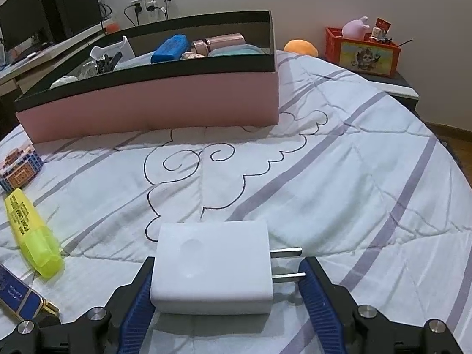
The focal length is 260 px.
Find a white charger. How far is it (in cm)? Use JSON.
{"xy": [212, 268], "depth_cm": 10.2}
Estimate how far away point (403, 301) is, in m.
0.09
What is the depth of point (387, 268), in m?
0.11
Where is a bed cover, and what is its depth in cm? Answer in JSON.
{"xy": [350, 180], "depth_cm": 14.5}
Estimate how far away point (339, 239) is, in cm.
12.1
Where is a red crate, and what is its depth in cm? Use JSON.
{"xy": [360, 56], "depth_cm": 89.2}
